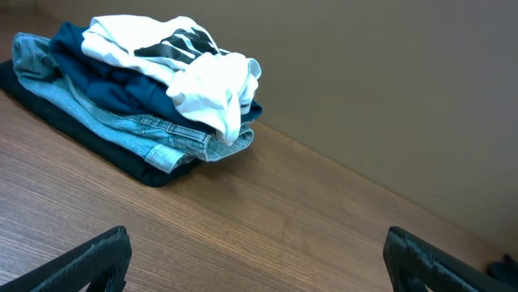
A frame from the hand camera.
What's the depth to the cloth at (170, 49) (cm)? Digits only. -> 31.7
Tell me how far into the scene the dark fabric at (126, 92) sits, measured from the camera. Answer in cm. Digits only. -> 32.0
How do I reposition the tool tip sideways and up or down so it's aimed at the cloth at (170, 49) (cm)? Digits only. Count right and up as positive. -> [-10.8, 3.8]
Is the dark fabric at (126, 92) on the gripper's right or left side? -> left
